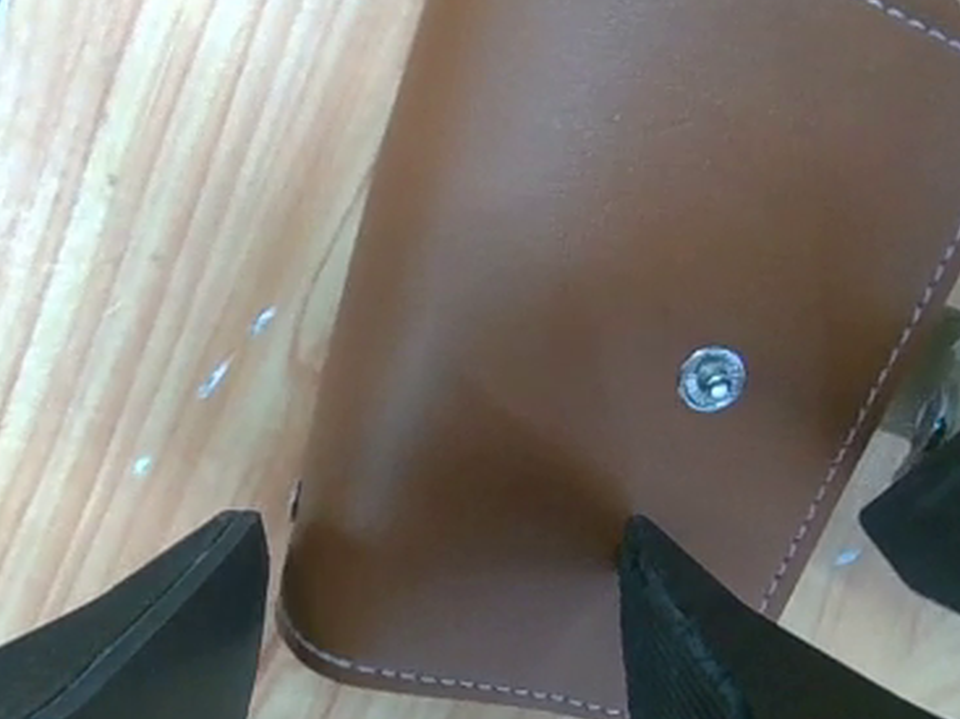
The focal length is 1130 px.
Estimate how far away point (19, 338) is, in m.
0.154
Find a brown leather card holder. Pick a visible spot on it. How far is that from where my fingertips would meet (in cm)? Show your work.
Where the fingertips would meet: at (432, 539), depth ≈ 14.9 cm
Brown leather card holder: at (712, 121), depth ≈ 13.5 cm
Forward = object depth - fingertip depth = 13.5 - 14.9 = -1.4 cm
Right of the fingertips ≈ 3.4 cm
Down from the fingertips ≈ -5.2 cm
Straight-line distance = sqrt(forward^2 + right^2 + down^2) = sqrt((-1.4)^2 + 3.4^2 + (-5.2)^2) = 6.4 cm
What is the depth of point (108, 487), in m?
0.161
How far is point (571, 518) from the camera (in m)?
0.149
